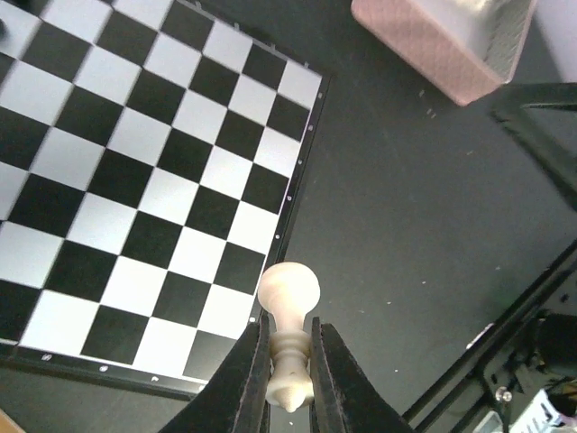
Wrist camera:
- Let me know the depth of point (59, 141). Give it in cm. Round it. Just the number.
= 22
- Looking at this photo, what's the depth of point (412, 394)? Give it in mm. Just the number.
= 321
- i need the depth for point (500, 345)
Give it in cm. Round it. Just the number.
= 36
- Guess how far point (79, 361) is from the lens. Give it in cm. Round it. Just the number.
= 21
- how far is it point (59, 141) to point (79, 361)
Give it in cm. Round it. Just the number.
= 14
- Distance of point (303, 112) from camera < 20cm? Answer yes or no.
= No
